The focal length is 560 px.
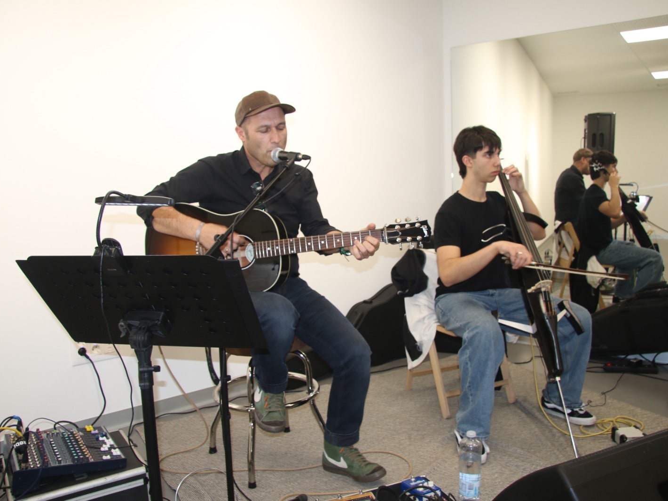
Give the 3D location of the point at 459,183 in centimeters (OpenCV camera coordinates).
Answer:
(96, -52, 427)

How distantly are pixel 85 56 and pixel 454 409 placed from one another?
2356mm

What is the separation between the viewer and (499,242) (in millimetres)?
2290

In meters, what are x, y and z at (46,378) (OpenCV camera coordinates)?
(-1.23, 0.55, 2.42)

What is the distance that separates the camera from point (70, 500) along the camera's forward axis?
1.54 m

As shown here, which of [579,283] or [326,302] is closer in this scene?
[326,302]

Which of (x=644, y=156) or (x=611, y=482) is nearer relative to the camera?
(x=611, y=482)

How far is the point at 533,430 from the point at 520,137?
2183mm

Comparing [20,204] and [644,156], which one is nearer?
[20,204]

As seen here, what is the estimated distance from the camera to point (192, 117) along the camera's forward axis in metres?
2.78

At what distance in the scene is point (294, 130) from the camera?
318 cm

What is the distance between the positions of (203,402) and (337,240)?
1406 mm

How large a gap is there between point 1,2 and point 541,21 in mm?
3174

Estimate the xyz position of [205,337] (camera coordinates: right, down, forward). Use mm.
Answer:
(-325, 220, 1418)

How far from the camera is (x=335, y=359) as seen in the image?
2.04 meters

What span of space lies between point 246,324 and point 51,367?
152 cm

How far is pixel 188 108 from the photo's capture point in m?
2.76

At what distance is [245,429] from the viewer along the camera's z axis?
260 centimetres

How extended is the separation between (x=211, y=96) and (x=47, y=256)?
1689 millimetres

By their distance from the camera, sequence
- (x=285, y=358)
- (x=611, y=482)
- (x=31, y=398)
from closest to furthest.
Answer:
(x=611, y=482)
(x=285, y=358)
(x=31, y=398)

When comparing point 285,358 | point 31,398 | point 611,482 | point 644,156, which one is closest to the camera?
point 611,482

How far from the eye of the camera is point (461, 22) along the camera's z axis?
4144 mm

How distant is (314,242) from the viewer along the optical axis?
2016 mm
